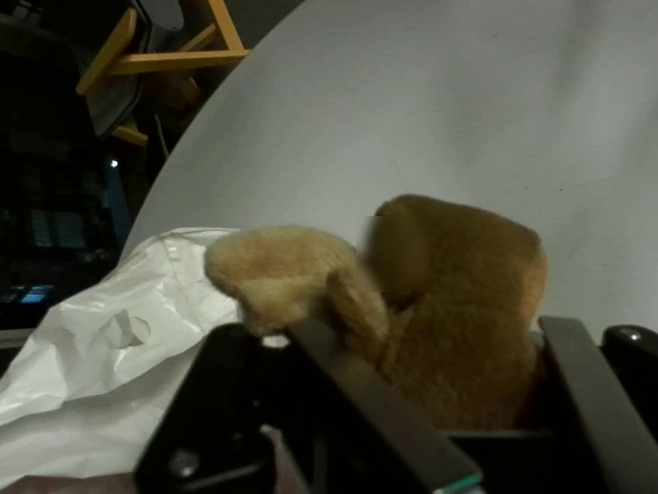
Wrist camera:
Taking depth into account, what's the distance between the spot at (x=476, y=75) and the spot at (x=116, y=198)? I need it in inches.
89.5 in
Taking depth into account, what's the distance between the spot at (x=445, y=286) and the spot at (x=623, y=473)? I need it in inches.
2.1 in
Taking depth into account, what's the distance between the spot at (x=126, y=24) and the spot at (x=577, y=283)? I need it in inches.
62.6 in
